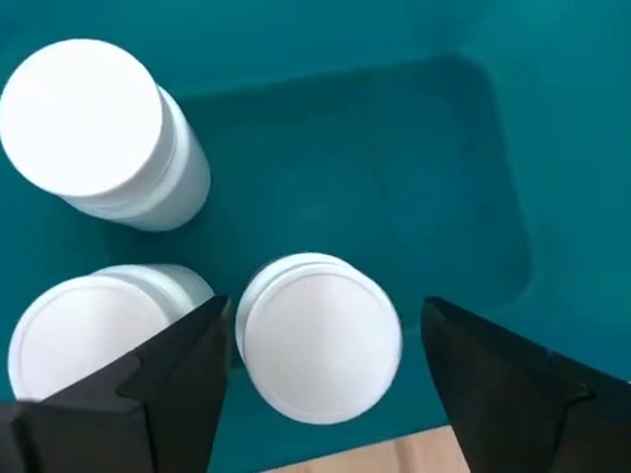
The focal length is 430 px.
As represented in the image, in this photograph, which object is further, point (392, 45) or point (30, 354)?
point (392, 45)

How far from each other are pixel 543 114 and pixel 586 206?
0.131 feet

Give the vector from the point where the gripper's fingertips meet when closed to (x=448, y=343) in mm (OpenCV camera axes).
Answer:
(25, 3, -18)

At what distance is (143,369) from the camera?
0.212 ft

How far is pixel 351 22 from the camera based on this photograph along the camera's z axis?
0.160 meters

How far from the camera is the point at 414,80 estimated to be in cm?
18.7

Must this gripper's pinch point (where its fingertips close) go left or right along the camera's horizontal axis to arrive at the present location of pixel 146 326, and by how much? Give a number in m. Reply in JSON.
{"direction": "left", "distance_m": 0.044}

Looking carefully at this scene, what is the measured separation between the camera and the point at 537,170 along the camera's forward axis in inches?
7.05

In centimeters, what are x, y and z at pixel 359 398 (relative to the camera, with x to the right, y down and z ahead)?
(1.0, 3.9, 10.2)

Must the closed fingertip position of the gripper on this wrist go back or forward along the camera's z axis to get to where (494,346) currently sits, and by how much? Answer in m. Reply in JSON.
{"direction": "back", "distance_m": 0.031}

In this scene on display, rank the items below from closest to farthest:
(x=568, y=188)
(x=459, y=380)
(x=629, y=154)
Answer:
(x=459, y=380)
(x=629, y=154)
(x=568, y=188)

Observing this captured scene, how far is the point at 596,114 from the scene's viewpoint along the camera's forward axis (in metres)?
0.147

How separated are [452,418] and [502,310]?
0.105m

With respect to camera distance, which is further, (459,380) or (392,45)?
(392,45)

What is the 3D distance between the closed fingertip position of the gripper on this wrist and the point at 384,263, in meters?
0.075

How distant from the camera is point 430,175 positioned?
185 mm

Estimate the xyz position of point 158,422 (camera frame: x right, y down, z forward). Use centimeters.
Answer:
(-2.2, 2.7, 5.9)

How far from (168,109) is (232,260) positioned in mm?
77

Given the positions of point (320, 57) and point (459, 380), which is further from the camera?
point (320, 57)

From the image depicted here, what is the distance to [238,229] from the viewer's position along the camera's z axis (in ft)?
0.566

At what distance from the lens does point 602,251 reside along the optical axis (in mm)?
153

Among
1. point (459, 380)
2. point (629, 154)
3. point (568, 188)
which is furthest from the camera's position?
point (568, 188)

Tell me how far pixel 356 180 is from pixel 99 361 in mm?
120

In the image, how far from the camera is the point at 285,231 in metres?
0.175

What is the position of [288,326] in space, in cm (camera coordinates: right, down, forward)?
(-0.7, 2.2, 10.2)

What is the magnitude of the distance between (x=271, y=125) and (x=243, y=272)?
0.062 m

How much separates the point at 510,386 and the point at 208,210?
13.0 centimetres
